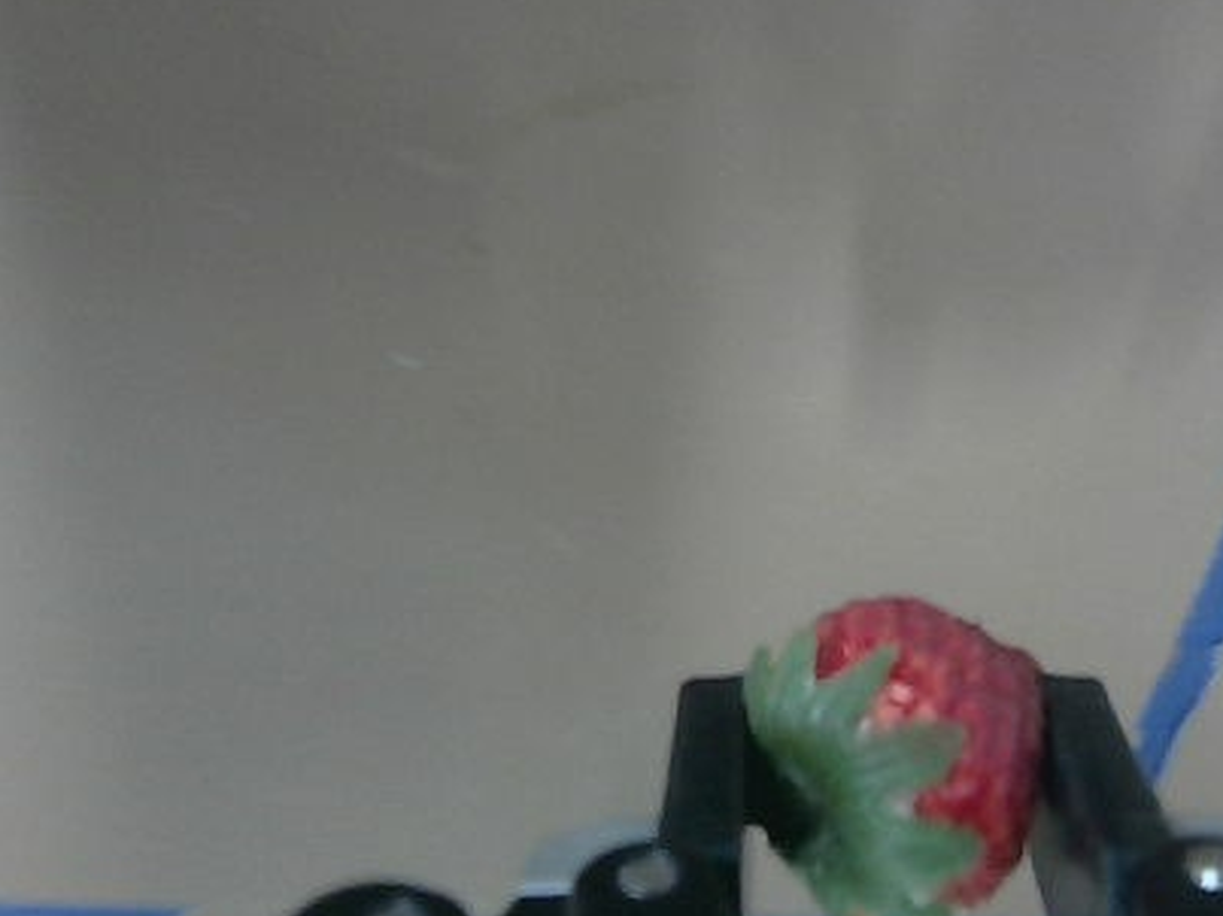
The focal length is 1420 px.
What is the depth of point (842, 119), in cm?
17.1
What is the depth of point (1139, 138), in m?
0.174
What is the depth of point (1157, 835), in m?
0.119
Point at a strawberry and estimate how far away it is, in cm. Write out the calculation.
Position in the image: (899, 720)
Opposite edges: (865, 601), (958, 909)
Size in the image = sqrt((958 - 865)^2 + (909 - 601)^2) = 322 px
Physical size: about 3.0 cm
Distance from the camera = focal length * physical size / size in the image = 1420 * 3.0 / 322 = 13.2 cm
